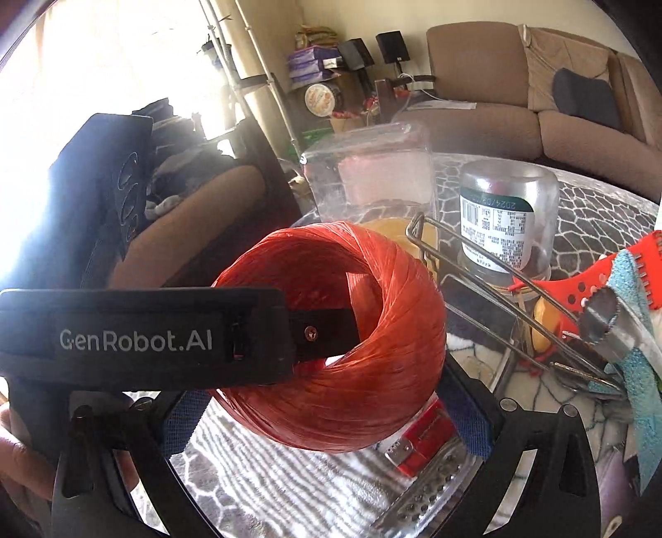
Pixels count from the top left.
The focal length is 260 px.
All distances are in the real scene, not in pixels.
distance point column 422, row 399 and point column 164, row 412
Reply in plain English.
Answer:
Straight-line distance, point column 422, row 399 to point column 164, row 412: 3 in.
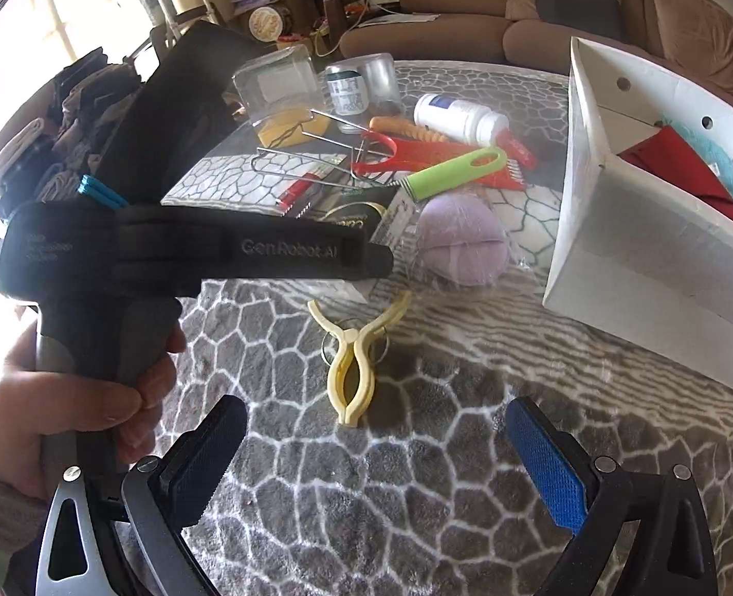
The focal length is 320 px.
distance point column 461, row 565 and point column 200, row 547
Reply in plain English.
Answer:
Straight-line distance, point column 461, row 565 to point column 200, row 547: 6 in.
